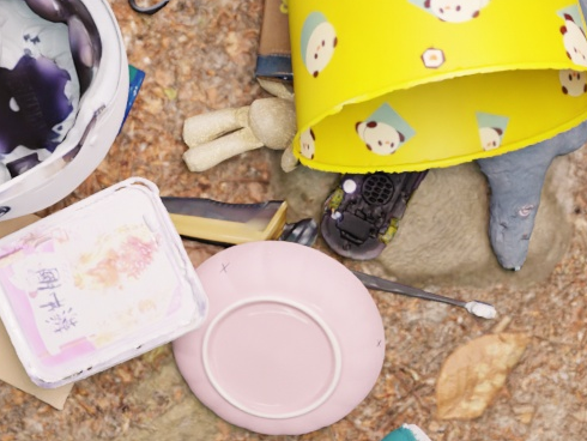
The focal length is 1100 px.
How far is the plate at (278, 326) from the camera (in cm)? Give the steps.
Edge pixels: (172, 342), (385, 342)
Actual size ≈ 18.7 cm
Size in the image = 385 − 172 = 213 px
Depth = focal length × actual size ÷ size in the image = 1100 × 18.7 ÷ 213 = 96.6 cm
